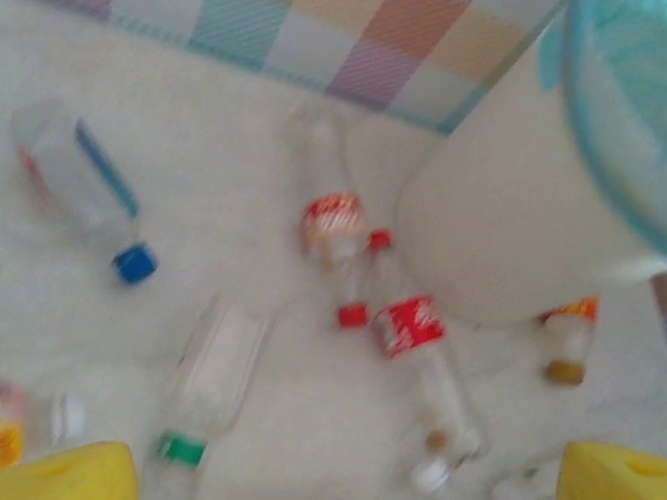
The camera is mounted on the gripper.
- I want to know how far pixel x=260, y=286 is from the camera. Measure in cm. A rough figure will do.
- 53 cm
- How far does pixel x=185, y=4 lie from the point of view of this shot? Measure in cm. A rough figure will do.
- 59 cm
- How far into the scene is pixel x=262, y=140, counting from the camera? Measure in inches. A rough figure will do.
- 24 in
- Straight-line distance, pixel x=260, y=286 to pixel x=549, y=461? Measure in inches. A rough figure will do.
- 15 in
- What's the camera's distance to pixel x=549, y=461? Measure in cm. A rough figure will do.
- 59 cm
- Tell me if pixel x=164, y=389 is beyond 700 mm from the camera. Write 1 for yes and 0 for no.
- 0
